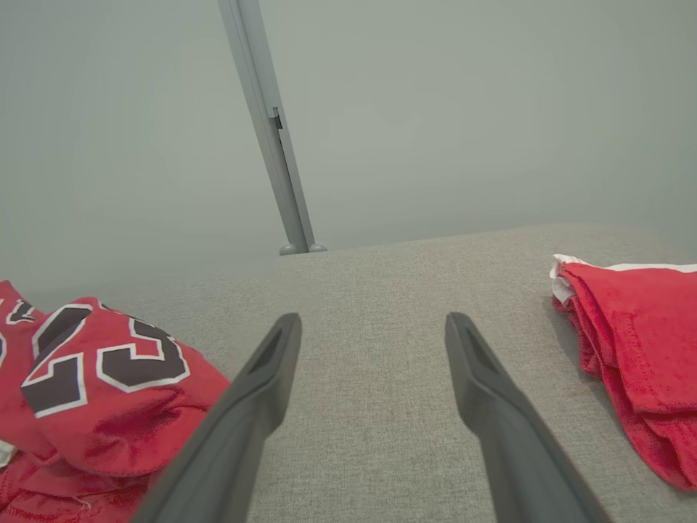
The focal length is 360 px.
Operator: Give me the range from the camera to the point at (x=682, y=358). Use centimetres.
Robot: The camera is separated from the point at (x=682, y=358) by 17.8 centimetres.
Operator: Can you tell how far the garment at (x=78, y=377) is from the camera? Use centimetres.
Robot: The distance from the camera to the garment at (x=78, y=377) is 16.9 centimetres.
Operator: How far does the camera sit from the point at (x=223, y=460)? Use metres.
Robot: From the lens, the point at (x=223, y=460) is about 0.061 metres away.
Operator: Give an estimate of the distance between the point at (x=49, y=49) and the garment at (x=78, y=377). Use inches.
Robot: A straight line from the point at (x=49, y=49) to the garment at (x=78, y=377) would be 28.7 inches long.
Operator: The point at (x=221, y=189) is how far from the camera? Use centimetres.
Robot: The point at (x=221, y=189) appears at a camera distance of 73.6 centimetres.
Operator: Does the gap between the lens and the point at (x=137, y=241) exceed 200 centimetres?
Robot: No.
